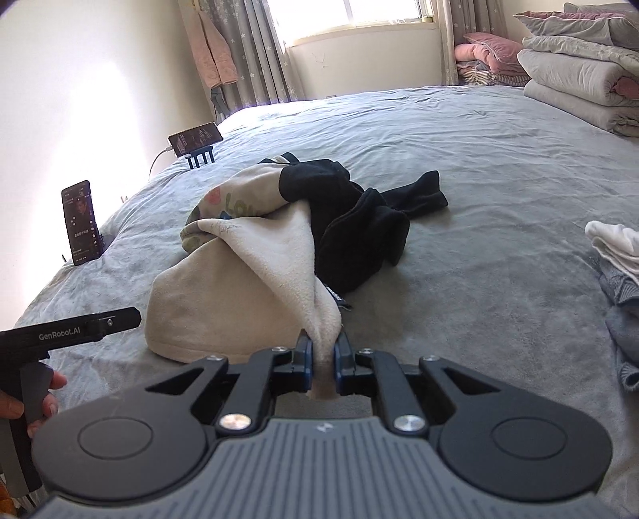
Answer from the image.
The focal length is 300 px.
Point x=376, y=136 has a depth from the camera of 63 cm.
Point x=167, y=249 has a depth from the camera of 41 cm.
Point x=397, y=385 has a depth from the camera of 7 cm.
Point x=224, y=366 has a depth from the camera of 8 cm.
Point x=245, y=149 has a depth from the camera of 80 cm.
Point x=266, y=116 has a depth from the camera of 124 cm.
